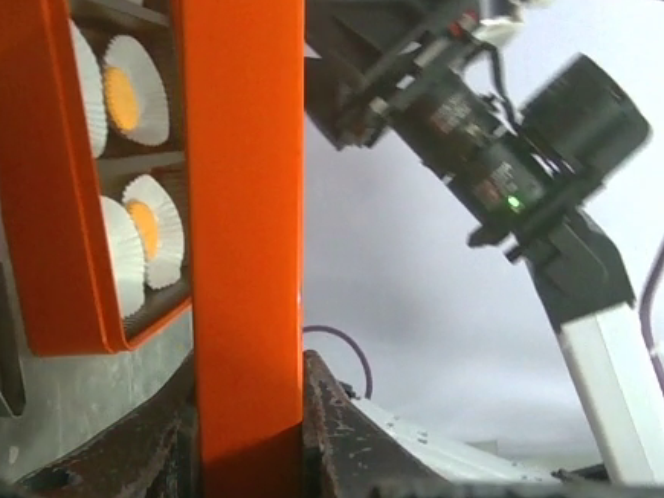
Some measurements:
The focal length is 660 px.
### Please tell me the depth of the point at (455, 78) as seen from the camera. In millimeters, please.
Roughly 452 millimeters.

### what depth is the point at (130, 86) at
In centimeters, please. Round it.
About 50 centimeters.

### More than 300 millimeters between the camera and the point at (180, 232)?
yes

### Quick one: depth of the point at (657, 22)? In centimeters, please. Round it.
It's about 70 centimeters away.

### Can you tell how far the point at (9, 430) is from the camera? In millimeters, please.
Depth: 352 millimeters.

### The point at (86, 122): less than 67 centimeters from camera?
yes

